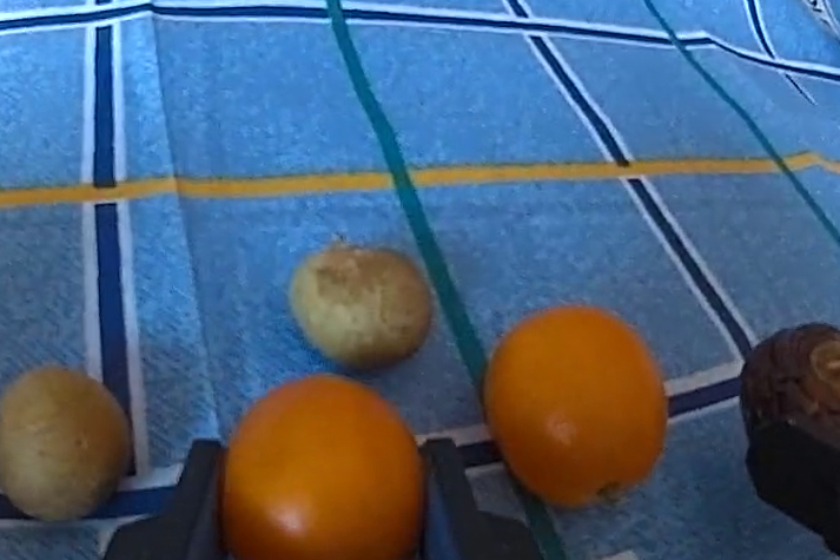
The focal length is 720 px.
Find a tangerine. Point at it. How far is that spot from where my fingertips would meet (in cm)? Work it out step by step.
Where the fingertips would meet: pixel (321, 467), depth: about 13.1 cm
Tangerine: pixel (319, 513), depth: about 9.9 cm
Forward = object depth - fingertip depth = 9.9 - 13.1 = -3.2 cm
Right of the fingertips: about 0.0 cm
Down from the fingertips: about -0.1 cm
Straight-line distance = sqrt(forward^2 + right^2 + down^2) = sqrt((-3.2)^2 + 0.0^2 + (-0.1)^2) = 3.2 cm
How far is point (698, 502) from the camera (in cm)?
13.8
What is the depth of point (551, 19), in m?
0.26
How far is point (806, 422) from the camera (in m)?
0.11
